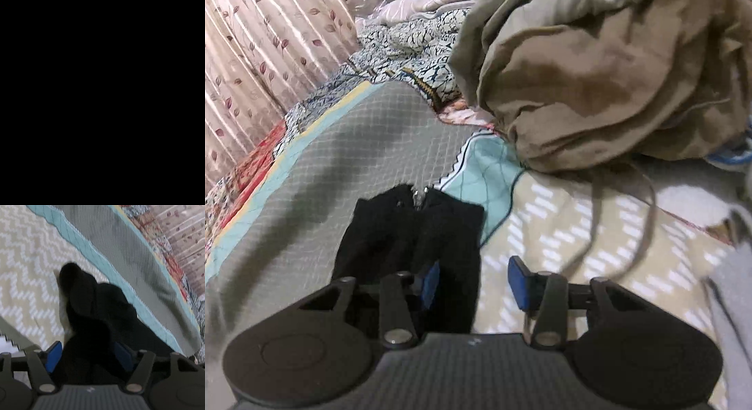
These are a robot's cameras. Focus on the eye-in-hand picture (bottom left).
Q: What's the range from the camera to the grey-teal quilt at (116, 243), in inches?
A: It's 20.7in away.
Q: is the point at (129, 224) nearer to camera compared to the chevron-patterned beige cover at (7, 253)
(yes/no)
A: no
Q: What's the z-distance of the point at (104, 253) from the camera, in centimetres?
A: About 45.7cm.
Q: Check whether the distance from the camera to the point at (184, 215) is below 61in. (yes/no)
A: yes
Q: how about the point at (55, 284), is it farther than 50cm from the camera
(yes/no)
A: no
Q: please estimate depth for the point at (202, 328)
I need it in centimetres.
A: About 98.6cm.
